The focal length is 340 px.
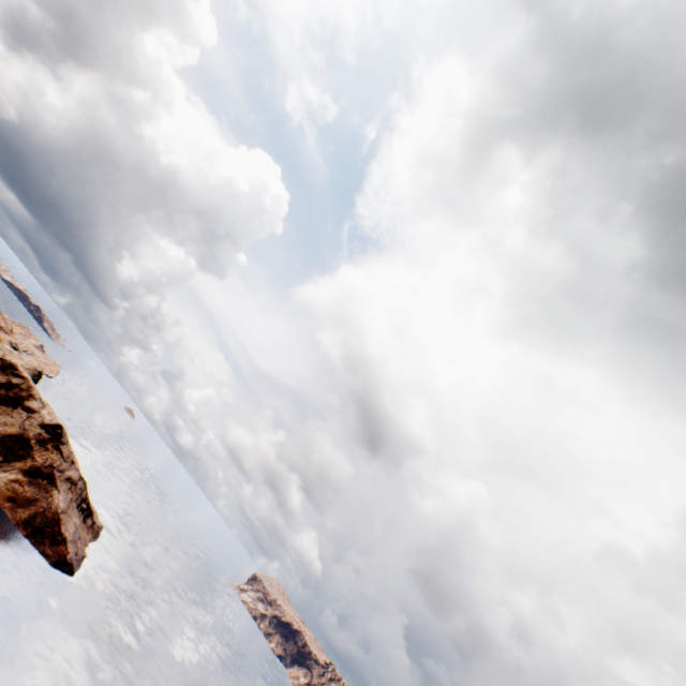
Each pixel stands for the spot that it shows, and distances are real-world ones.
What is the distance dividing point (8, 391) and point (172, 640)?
178 feet

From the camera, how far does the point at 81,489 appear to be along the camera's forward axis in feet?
193

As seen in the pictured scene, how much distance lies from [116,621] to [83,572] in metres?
9.01

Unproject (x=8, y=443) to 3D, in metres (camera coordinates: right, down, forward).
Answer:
(-49.13, 14.70, 50.31)

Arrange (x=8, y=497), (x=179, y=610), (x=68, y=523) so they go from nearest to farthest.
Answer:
(x=8, y=497) → (x=68, y=523) → (x=179, y=610)

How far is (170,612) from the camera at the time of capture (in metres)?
74.4

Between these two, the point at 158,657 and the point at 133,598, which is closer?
the point at 158,657

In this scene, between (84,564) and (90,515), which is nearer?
(84,564)

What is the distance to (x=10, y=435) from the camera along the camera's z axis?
50719 mm

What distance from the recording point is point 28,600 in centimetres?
3944

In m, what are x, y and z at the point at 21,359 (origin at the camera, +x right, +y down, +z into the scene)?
(-55.31, 2.86, 59.09)

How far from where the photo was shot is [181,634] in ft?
235

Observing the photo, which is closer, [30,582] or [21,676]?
[21,676]

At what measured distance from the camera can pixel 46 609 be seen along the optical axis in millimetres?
41125

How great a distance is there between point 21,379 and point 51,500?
64.6ft

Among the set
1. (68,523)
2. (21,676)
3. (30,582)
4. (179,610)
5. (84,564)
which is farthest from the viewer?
(179,610)

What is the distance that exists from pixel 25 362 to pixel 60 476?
2141 centimetres

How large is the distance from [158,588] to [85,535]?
2650cm

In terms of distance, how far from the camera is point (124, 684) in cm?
4466

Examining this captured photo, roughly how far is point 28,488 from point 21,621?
19.1 metres

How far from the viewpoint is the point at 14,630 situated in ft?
115

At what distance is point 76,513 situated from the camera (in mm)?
55469

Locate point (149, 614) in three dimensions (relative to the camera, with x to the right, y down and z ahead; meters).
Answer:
(-36.38, 51.10, 64.50)
